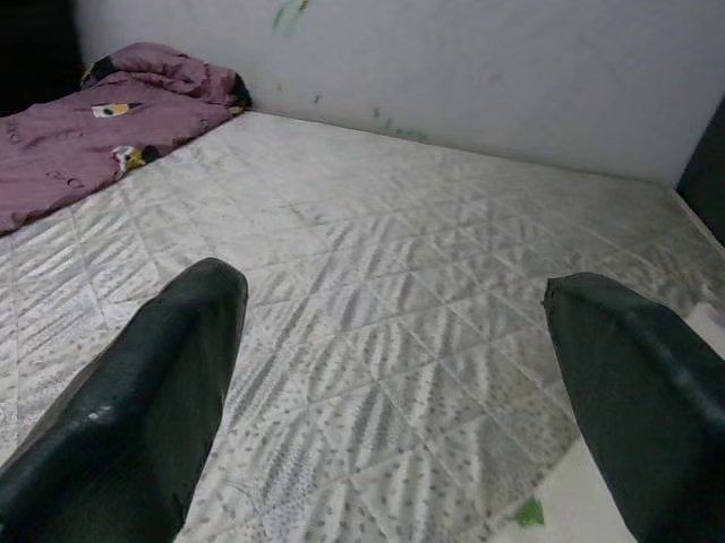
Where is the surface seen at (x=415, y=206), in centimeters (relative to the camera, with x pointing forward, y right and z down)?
(97.6, 11.3, -13.1)

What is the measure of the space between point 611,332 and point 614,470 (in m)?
0.023

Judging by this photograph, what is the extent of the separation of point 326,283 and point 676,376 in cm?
67.1

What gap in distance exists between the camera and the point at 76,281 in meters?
0.683

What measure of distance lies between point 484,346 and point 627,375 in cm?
59.6

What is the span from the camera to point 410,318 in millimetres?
681

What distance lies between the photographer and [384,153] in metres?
1.208

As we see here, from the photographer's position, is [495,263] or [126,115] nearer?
[495,263]

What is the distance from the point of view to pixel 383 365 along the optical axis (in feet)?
1.959

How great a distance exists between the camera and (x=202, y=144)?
1.144m

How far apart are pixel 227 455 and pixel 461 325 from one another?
0.367 m

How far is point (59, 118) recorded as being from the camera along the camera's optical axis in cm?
112.1

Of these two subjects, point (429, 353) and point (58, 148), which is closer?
point (429, 353)

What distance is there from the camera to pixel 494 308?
721 mm

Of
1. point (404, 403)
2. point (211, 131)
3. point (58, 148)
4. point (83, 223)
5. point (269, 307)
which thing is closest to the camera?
point (404, 403)

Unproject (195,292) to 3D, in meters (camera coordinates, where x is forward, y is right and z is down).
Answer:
(0.078, -0.028, 0.004)

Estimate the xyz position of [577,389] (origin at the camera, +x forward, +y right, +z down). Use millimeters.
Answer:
(91, 43, 24)

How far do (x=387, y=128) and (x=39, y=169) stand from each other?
2.802 ft

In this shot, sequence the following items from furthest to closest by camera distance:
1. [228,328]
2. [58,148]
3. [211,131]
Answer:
[211,131] > [58,148] > [228,328]

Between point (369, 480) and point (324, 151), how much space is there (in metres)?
0.886

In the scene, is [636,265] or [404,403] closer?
[404,403]

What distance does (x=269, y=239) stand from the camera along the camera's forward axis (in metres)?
0.819

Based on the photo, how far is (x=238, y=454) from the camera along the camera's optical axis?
18.78 inches
